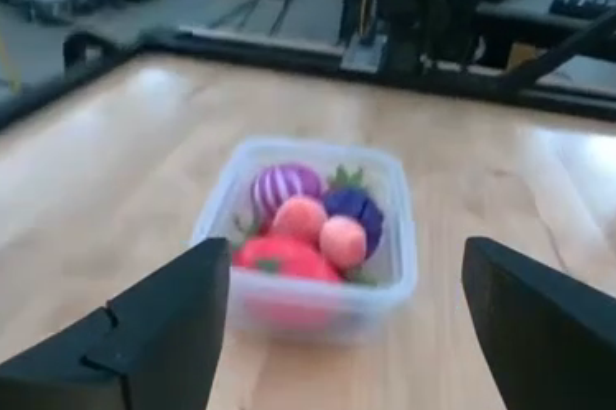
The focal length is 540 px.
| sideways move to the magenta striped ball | Left: 20 mm. |
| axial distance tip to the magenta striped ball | 245 mm. |
